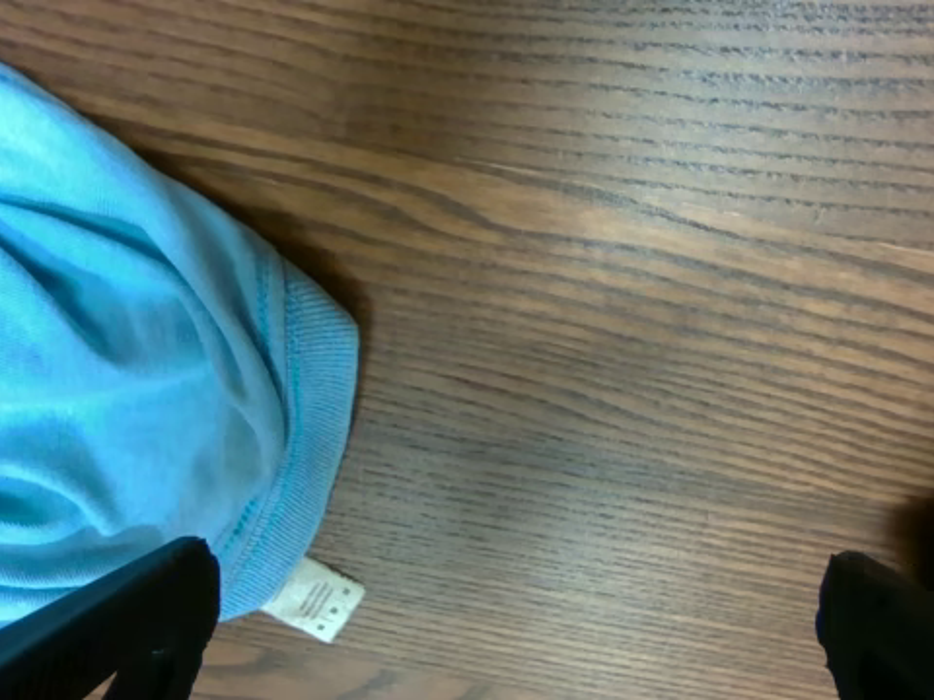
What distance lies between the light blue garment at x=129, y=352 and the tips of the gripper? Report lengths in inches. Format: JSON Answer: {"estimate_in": 4.9}
